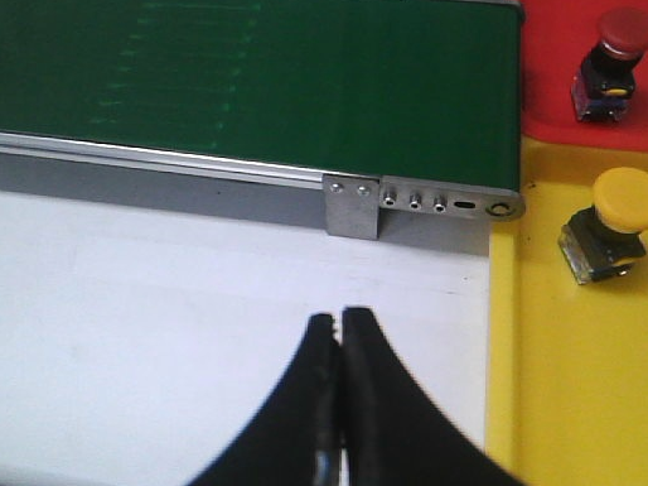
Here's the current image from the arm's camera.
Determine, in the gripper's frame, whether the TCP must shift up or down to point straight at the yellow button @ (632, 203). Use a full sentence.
In the end effector's frame, the vertical direction toward the yellow button @ (632, 203) is down.
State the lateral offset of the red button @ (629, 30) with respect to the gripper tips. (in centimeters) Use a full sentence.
Lining my fingers up with the red button @ (629, 30) takes a sideways move of 17.7 cm right.
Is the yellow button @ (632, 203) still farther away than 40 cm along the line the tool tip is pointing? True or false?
false
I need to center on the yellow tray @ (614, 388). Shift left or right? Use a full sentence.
With the gripper as reference, the yellow tray @ (614, 388) sits to the right.
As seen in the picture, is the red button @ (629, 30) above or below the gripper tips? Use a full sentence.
The red button @ (629, 30) appears above the gripper tips in the picture.
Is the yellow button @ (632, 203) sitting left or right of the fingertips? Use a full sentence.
The yellow button @ (632, 203) is positioned to the gripper's right.
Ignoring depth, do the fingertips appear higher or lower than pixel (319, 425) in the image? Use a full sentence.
The fingertips are higher in the image.
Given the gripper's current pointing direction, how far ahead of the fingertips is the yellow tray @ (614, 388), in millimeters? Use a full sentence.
Along the gripper's pointing direction, the yellow tray @ (614, 388) lies ahead of the fingertips by 188 mm.
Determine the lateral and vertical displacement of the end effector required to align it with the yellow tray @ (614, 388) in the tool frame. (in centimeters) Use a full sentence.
The sideways and vertical offset from the gripper's axis to the yellow tray @ (614, 388) is 14.9 cm right and 15.2 cm down.
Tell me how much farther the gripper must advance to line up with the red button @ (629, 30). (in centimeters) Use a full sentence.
For the fingertips to be even with the red button @ (629, 30), the arm must advance 30.0 cm.
